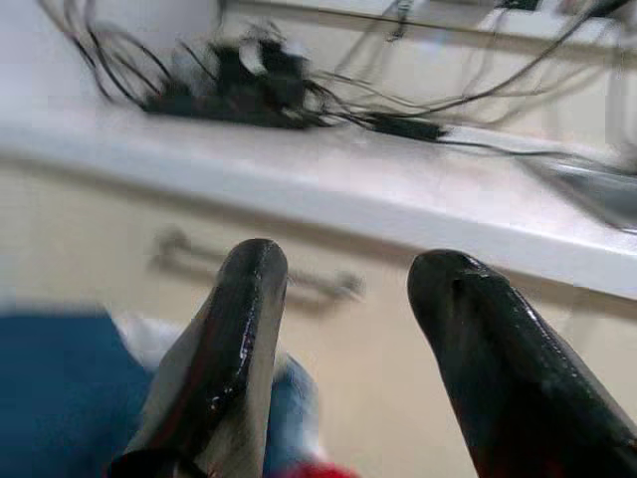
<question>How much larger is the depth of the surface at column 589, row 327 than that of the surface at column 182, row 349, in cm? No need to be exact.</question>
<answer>27</answer>
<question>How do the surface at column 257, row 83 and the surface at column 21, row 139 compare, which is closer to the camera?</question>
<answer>surface at column 21, row 139</answer>
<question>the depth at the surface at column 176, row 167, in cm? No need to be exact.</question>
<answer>38</answer>
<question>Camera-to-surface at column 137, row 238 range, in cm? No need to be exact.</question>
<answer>42</answer>
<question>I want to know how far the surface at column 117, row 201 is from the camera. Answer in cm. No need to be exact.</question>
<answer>41</answer>
